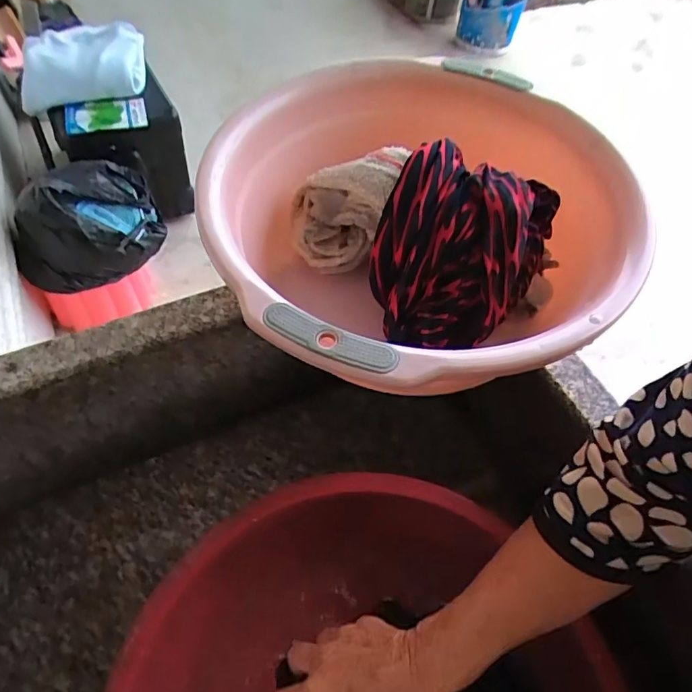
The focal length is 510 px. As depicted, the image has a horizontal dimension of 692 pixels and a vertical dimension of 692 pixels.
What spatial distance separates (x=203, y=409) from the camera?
1.852ft

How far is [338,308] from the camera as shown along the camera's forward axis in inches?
19.25

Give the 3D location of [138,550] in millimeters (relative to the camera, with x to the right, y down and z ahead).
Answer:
(-215, 211, 531)

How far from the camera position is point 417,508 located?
19.57 inches

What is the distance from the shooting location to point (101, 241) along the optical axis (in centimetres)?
108.2

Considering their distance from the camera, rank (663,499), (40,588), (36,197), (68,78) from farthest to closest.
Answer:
(68,78), (36,197), (40,588), (663,499)

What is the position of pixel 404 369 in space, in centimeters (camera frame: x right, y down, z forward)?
(3.3, 1.3, 28.8)

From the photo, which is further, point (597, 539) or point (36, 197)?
point (36, 197)

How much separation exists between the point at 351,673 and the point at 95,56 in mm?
1392

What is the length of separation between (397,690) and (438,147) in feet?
1.25

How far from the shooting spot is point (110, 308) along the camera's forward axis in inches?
48.00

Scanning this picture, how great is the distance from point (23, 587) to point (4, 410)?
0.21 m

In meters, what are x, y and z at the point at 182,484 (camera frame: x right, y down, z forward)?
(-0.182, 0.154, 0.570)

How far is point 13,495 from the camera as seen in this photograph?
0.52 m

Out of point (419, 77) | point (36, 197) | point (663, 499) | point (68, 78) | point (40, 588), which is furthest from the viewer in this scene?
point (68, 78)

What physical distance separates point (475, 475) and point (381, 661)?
27.5 centimetres

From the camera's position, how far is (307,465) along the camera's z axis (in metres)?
0.59

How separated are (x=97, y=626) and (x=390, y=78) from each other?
0.58m

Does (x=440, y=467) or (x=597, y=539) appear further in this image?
(x=440, y=467)

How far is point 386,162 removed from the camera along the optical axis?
41.0 centimetres

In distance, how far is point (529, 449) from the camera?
53.9 cm

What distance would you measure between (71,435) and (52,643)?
0.19 meters

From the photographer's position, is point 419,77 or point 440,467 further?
point 440,467
